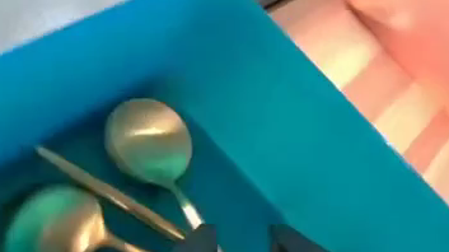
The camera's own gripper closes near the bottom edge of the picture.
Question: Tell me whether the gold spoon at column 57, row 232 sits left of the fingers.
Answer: Yes.

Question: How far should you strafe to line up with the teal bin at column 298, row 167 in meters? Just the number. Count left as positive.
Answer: -0.031

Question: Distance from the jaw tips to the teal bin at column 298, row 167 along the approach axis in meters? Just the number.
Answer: 0.083

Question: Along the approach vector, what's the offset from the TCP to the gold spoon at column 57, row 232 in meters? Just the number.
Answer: 0.032

